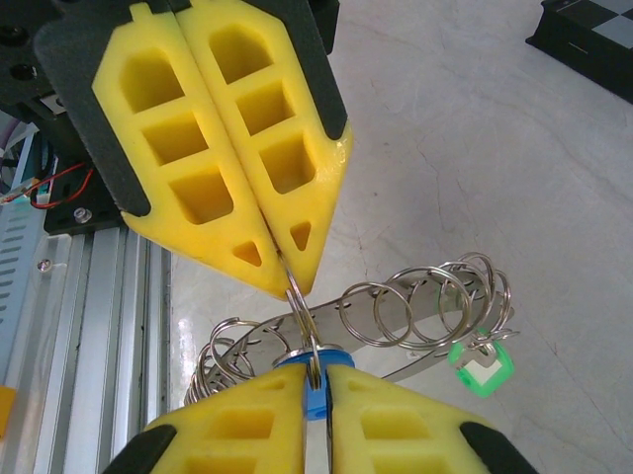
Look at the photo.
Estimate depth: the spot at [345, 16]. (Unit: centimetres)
About 47.9 centimetres.

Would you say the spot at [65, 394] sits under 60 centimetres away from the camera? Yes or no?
Yes.

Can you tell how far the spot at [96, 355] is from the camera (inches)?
About 10.8 inches.

